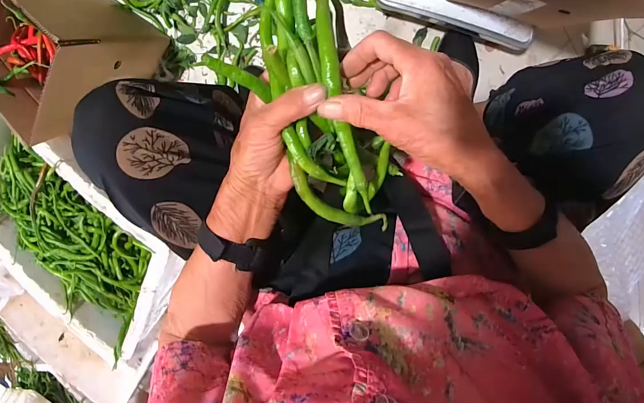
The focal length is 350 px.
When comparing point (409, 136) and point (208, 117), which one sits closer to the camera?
point (409, 136)

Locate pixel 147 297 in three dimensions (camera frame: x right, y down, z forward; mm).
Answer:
(-323, 191, 590)

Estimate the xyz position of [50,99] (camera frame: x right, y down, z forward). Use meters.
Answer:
(-0.399, -0.135, 0.386)

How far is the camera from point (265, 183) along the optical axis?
1.003 ft

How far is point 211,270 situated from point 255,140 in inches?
5.34

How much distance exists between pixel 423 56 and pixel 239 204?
0.199 metres

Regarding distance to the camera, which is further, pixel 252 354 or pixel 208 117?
pixel 208 117

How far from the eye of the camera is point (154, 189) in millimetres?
301

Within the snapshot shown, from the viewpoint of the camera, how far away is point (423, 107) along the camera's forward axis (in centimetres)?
22.0

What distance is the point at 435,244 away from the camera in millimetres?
325

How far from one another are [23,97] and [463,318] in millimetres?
767

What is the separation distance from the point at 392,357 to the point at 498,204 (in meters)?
0.130

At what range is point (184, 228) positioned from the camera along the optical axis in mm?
340

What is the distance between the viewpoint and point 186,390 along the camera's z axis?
240 millimetres

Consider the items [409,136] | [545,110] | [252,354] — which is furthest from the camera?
[545,110]

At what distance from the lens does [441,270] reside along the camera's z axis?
307 mm

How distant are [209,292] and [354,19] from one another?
52.6cm

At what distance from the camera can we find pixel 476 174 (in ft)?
0.724

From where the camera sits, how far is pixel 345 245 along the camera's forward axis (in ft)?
1.166

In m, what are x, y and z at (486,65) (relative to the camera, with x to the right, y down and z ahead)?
(0.321, -0.250, 0.587)

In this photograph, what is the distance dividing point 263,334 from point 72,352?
1.183 m

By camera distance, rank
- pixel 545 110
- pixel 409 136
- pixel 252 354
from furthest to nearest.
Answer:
pixel 545 110 > pixel 252 354 > pixel 409 136

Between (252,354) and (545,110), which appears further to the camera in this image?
(545,110)
